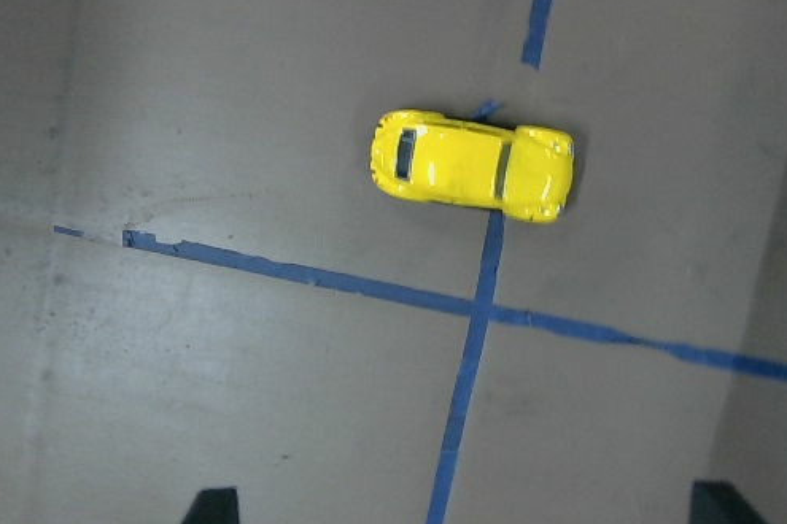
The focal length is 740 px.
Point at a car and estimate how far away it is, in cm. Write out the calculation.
Position in the image: (428, 156)
Opposite edges: (370, 150), (572, 179)
Apparent size = √((572 - 370)² + (179 - 150)²) = 204 px
Actual size ≈ 10.6 cm
Distance from the camera = focal length · actual size / apparent size = 740 · 10.6 / 204 = 38.5 cm
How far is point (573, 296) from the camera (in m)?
0.407
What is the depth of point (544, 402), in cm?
41.6
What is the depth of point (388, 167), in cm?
38.4
